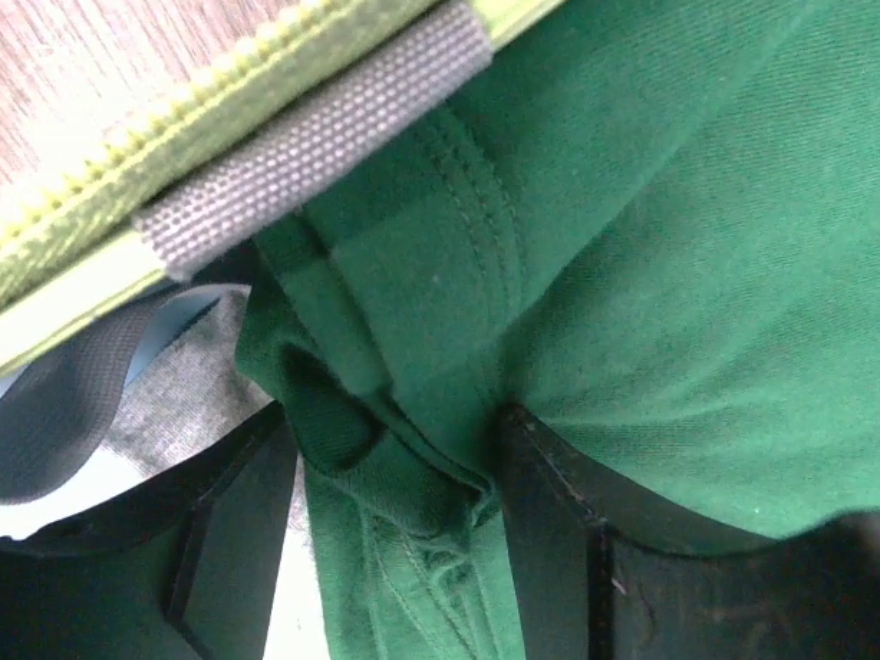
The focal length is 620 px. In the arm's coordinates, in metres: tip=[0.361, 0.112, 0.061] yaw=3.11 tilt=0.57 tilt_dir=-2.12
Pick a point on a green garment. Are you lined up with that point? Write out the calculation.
Green garment: at (676, 246)
Where the gripper would land: (392, 414)
Gap right in the image ≈ 0.061 m
Gap up in the image ≈ 0.040 m
Image right, in the arm's axes = (cos(yaw), sin(yaw)) = (cos(3.11), sin(3.11)) = (-1.000, 0.032)
Image up, in the arm's axes = (-sin(yaw), cos(yaw)) = (-0.032, -1.000)
Move = gap right × image right + gap up × image up = 0.061 × (-1.000, 0.032) + 0.040 × (-0.032, -1.000) = (-0.062, -0.038) m
Goal = tip + move = (0.361, 0.112) + (-0.062, -0.038) = (0.299, 0.074) m
Distance to move = √((-0.062)² + (-0.038)²) = 0.073 m
Lined up (within 0.02 m)? 0.073 ≥ 0.02, so no
